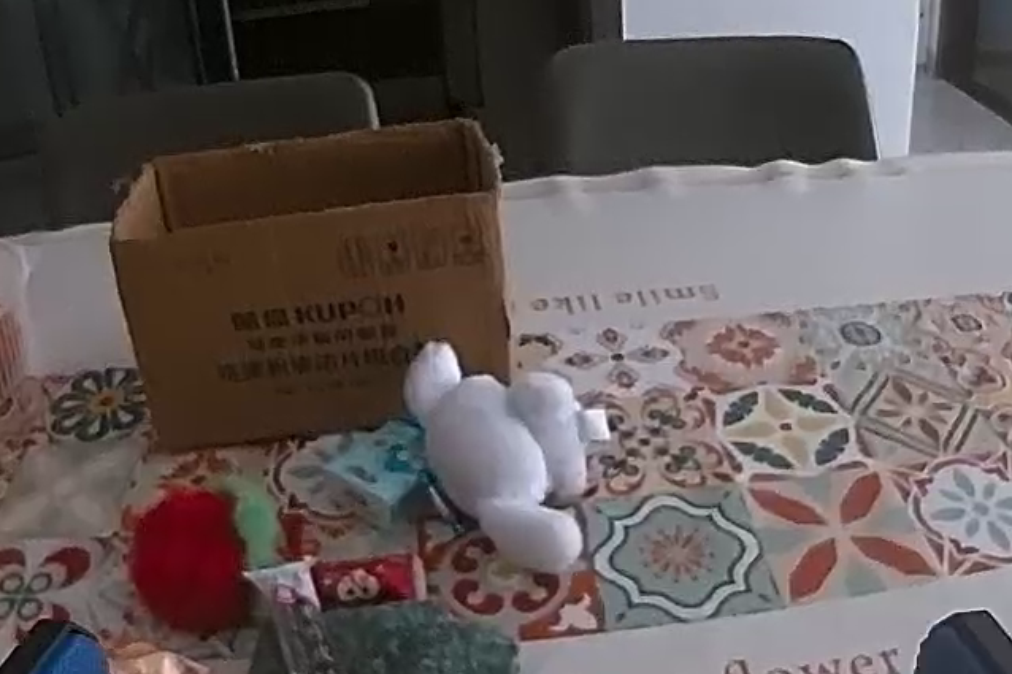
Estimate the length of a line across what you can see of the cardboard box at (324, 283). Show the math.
Physical size ≈ 22.6 cm
Edge pixels: (123, 310), (501, 261)
Apparent size = √((501 - 123)² + (310 - 261)²) = 381 px
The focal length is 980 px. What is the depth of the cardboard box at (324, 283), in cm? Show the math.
Depth = focal length × physical size / apparent size = 980 × 22.6 / 381 = 58.1 cm
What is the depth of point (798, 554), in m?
0.498
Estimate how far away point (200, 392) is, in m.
0.586
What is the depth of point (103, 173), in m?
0.956
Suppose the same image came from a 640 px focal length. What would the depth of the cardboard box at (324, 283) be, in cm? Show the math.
Depth = focal length × physical size / apparent size = 640 × 22.6 / 381 = 38.0 cm
